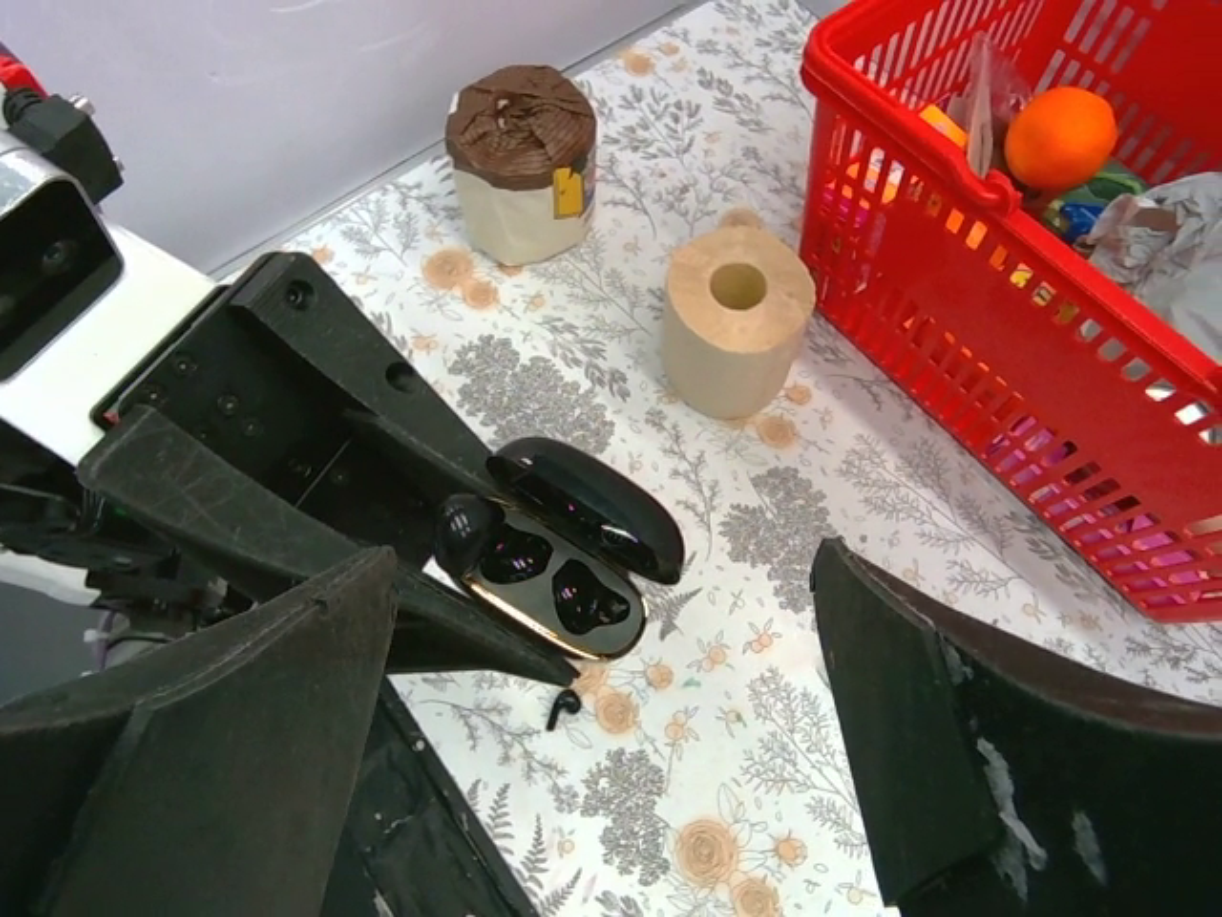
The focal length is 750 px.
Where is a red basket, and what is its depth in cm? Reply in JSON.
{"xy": [1079, 400], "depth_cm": 44.5}
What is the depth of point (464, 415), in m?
0.614
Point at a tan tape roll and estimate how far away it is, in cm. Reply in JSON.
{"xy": [739, 291], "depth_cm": 54.4}
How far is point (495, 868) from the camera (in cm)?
49.0
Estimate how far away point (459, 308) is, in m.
0.652
